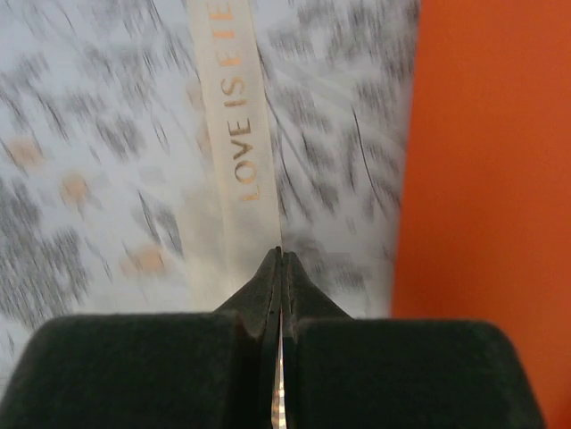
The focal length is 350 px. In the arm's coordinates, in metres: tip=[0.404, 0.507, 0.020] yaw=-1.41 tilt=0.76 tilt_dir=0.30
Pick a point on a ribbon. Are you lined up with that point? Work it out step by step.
Ribbon: at (233, 117)
Spot straight below the gripper: (284, 256)
Error right in the image ≈ -0.021 m
Error up in the image ≈ 0.059 m
Image right, in the arm's axes = (cos(yaw), sin(yaw)) = (cos(-1.41), sin(-1.41)) = (0.160, -0.987)
Image up, in the arm's axes = (-sin(yaw), cos(yaw)) = (0.987, 0.160)
Move = error right × image right + error up × image up = -0.021 × (0.160, -0.987) + 0.059 × (0.987, 0.160) = (0.055, 0.030) m
Target = tip + move = (0.404, 0.507) + (0.055, 0.030) = (0.459, 0.537) m
Length of the move = √(0.055² + 0.030²) = 0.063 m
Lined up (within 0.02 m)? 0.063 ≥ 0.02, so no
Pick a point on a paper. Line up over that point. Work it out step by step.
Paper: at (482, 179)
Spot straight below the gripper: (284, 256)
Error right in the image ≈ 0.076 m
Error up in the image ≈ 0.034 m
Image right, in the arm's axes = (cos(yaw), sin(yaw)) = (cos(-1.41), sin(-1.41)) = (0.160, -0.987)
Image up, in the arm's axes = (-sin(yaw), cos(yaw)) = (0.987, 0.160)
Move = error right × image right + error up × image up = 0.076 × (0.160, -0.987) + 0.034 × (0.987, 0.160) = (0.046, -0.070) m
Target = tip + move = (0.404, 0.507) + (0.046, -0.070) = (0.450, 0.437) m
Length of the move = √(0.046² + (-0.070)²) = 0.084 m
Lined up before the move (within 0.02 m)? 0.084 ≥ 0.02, so no
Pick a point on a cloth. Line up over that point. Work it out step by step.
Cloth: at (90, 134)
Spot straight below the gripper: (284, 256)
Error right in the image ≈ -0.086 m
Error up in the image ≈ 0.053 m
Image right, in the arm's axes = (cos(yaw), sin(yaw)) = (cos(-1.41), sin(-1.41)) = (0.160, -0.987)
Image up, in the arm's axes = (-sin(yaw), cos(yaw)) = (0.987, 0.160)
Move = error right × image right + error up × image up = -0.086 × (0.160, -0.987) + 0.053 × (0.987, 0.160) = (0.039, 0.093) m
Target = tip + move = (0.404, 0.507) + (0.039, 0.093) = (0.443, 0.600) m
Length of the move = √(0.039² + 0.093²) = 0.101 m
Lined up before the move (within 0.02 m)? 0.101 ≥ 0.02, so no
